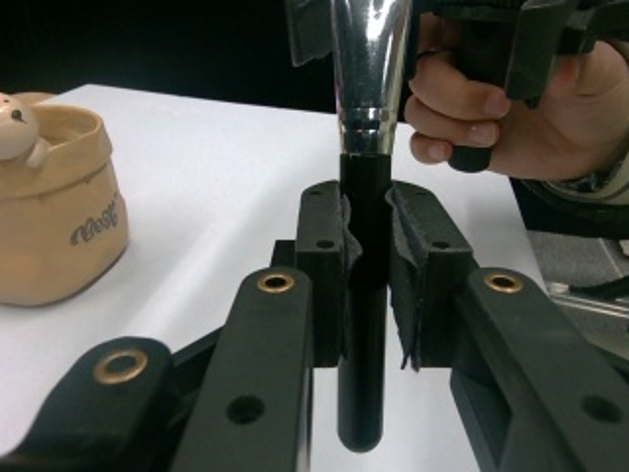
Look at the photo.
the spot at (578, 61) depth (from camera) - 17.3 cm
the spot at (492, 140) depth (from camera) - 21.7 cm
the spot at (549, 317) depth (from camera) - 6.5 cm
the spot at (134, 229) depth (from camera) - 28.5 cm
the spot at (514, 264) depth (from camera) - 26.4 cm
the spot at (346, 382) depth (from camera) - 10.3 cm
